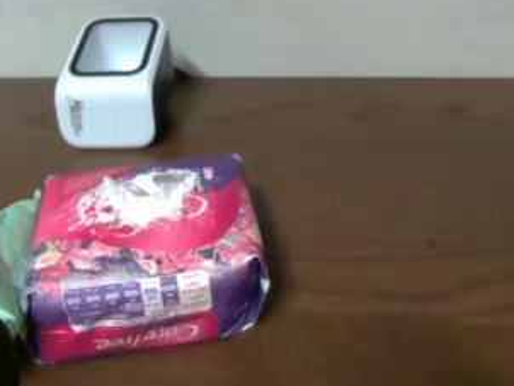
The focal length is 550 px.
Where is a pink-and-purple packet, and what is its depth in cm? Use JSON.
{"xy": [147, 272], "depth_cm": 28.1}
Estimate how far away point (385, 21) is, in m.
0.57
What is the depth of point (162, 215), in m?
0.31
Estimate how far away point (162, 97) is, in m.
0.51
